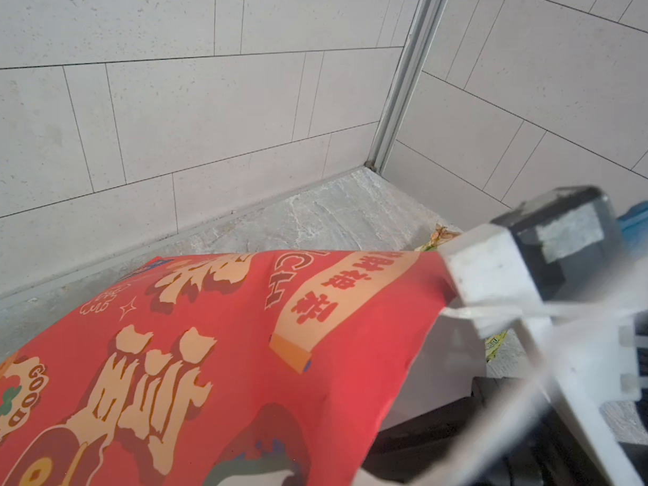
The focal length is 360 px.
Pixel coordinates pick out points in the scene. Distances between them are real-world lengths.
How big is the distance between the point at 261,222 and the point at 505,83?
48.0 cm

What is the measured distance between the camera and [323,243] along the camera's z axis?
53.3 centimetres

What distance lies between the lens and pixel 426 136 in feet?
2.550

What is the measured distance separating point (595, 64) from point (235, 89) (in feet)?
1.729

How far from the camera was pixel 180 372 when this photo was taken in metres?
0.136

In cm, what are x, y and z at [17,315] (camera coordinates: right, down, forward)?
(-30.7, 6.8, 33.0)

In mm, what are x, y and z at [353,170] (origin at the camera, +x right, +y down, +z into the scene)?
(56, -135, 756)

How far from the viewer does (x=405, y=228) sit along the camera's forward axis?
2.079 ft

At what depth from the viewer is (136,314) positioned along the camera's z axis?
0.172 metres

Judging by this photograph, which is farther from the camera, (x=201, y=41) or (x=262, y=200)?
(x=262, y=200)

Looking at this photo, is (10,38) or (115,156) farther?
(115,156)

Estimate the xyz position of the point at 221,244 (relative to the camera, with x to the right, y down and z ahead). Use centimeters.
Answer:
(-14.2, 0.4, 47.9)

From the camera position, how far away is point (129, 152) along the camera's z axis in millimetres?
410

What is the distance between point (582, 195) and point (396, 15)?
2.072ft

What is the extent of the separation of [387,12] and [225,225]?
1.391 feet

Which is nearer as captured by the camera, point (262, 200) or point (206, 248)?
point (206, 248)

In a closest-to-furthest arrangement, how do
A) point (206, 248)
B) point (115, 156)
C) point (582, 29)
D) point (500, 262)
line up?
point (500, 262)
point (115, 156)
point (206, 248)
point (582, 29)

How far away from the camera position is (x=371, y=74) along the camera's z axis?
67.9cm

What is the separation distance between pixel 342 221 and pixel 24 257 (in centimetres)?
42.2

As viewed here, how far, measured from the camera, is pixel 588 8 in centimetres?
56.5

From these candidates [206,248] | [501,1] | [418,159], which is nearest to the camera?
[206,248]

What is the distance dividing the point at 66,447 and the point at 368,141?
0.741 m

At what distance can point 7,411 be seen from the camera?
0.492ft
